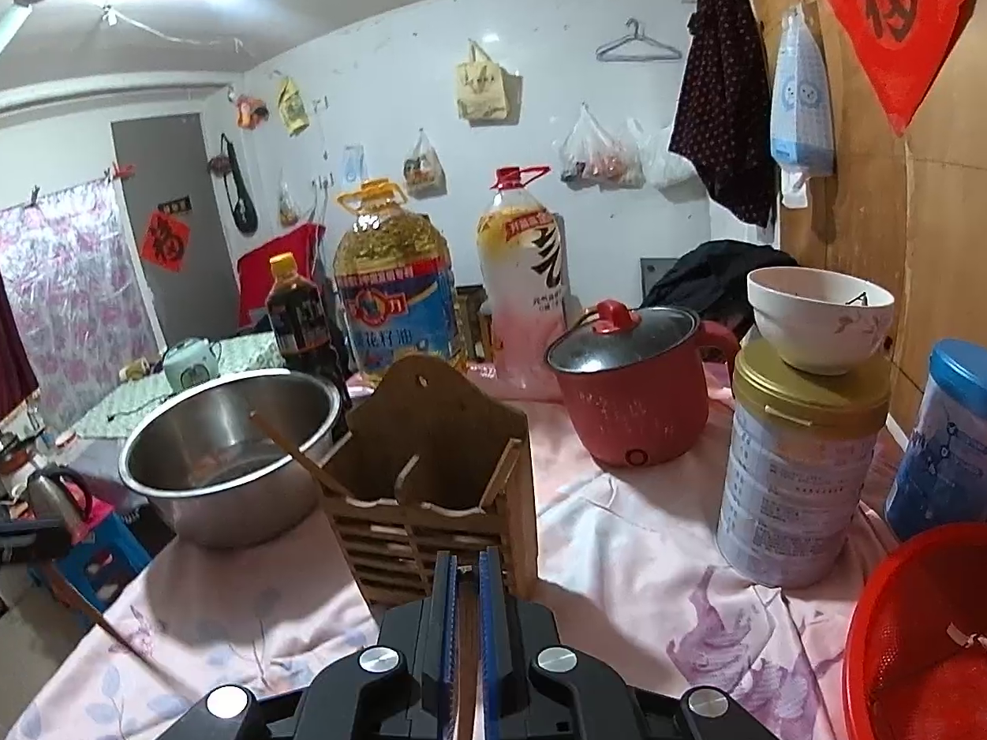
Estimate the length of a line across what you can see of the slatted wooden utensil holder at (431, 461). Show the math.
Physical size ≈ 15.8 cm
Edges: (418, 355), (432, 573)
Size in pixels = √((432 − 418)² + (573 − 355)²) = 218 px
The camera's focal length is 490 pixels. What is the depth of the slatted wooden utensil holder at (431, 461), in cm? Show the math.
Distance from the camera = focal length × physical size / size in pixels = 490 × 15.8 / 218 = 35.5 cm
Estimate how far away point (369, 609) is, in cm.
39.6
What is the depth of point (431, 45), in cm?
195.9
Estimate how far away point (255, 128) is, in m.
2.448
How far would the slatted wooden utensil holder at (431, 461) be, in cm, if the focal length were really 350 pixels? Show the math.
Distance from the camera = focal length × physical size / size in pixels = 350 × 15.8 / 218 = 25.4 cm
